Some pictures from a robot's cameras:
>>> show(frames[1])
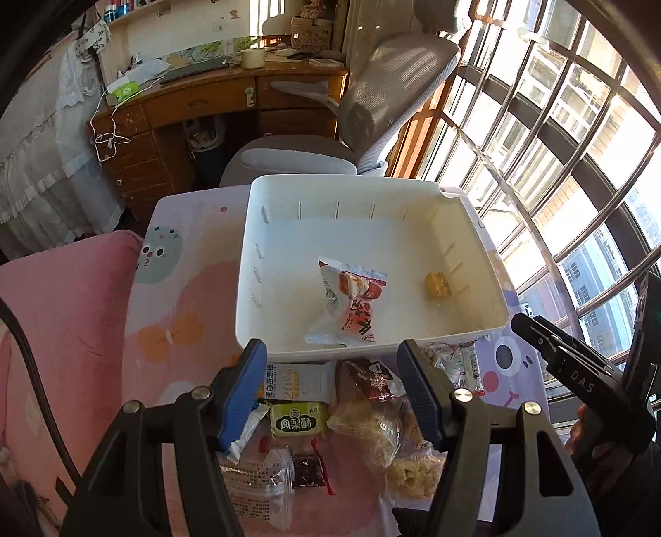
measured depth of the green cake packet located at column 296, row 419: 25.2 cm
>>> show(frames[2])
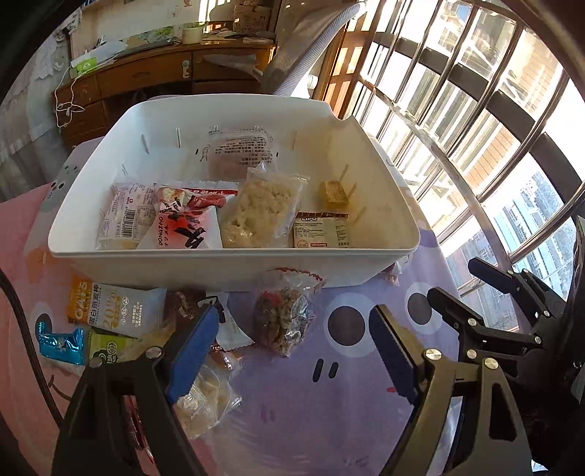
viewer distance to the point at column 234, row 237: 20.8 cm
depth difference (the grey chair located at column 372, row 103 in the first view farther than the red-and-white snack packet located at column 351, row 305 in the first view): 33.8 cm
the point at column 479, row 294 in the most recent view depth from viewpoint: 29.7 cm
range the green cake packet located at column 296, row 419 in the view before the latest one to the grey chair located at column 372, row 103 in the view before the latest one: 78.4 cm
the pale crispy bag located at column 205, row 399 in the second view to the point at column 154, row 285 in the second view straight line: 10.5 cm
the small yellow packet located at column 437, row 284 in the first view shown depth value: 35.1 cm
